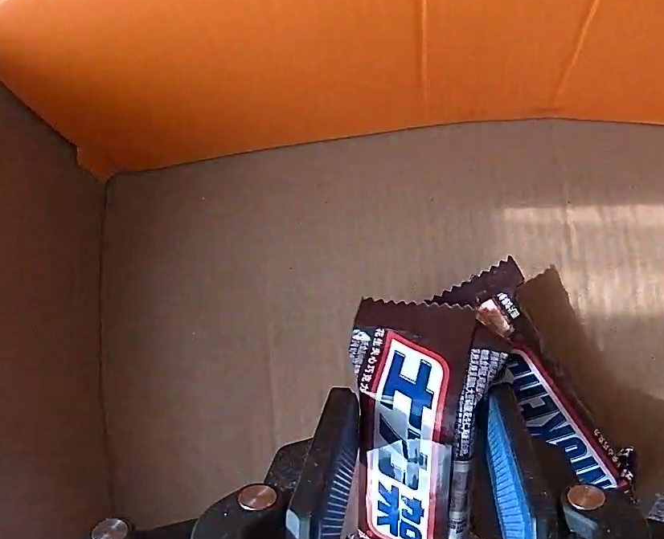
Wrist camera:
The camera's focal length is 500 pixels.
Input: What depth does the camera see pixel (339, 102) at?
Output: About 14.0 cm
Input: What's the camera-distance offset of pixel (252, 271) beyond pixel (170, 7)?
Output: About 5.9 cm
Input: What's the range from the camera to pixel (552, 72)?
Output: About 12.4 cm
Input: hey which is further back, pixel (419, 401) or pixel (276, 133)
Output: Pixel (276, 133)
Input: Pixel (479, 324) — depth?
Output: About 11.2 cm
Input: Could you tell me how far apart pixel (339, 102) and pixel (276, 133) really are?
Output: About 2.5 cm
